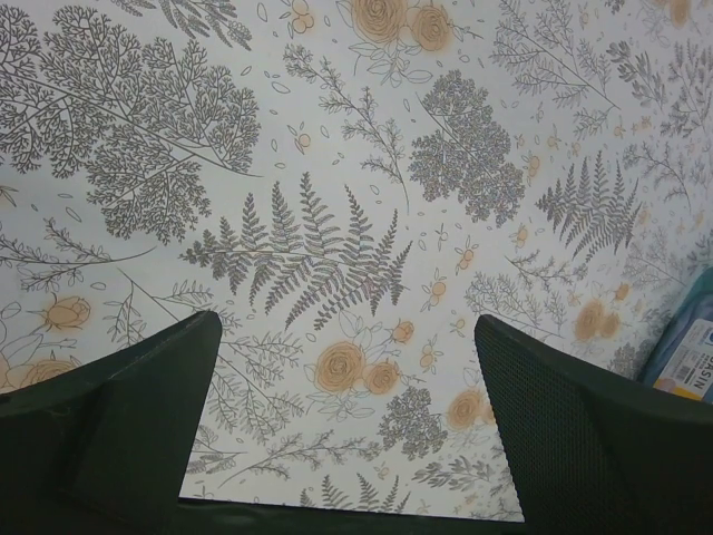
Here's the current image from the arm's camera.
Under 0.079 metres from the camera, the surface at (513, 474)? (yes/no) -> No.
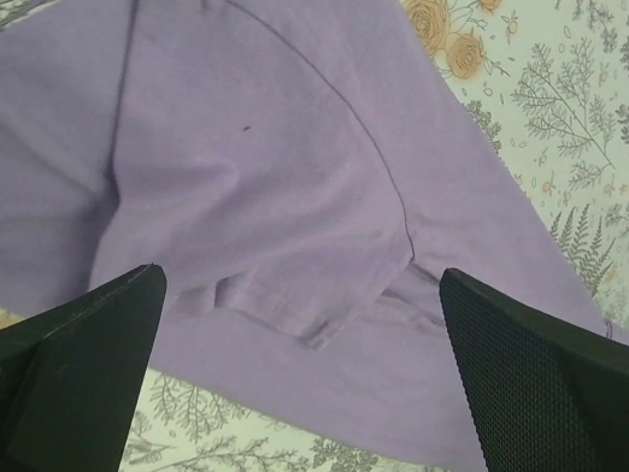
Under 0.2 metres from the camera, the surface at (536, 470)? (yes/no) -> Yes.
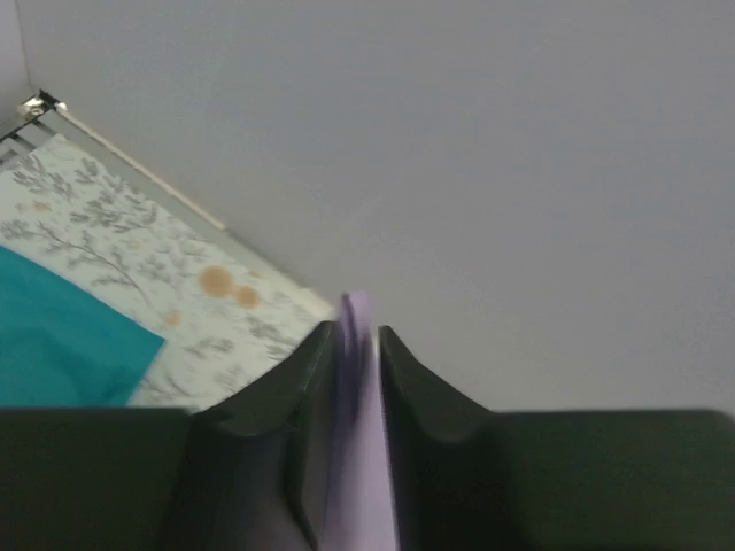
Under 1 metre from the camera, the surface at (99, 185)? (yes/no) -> Yes.
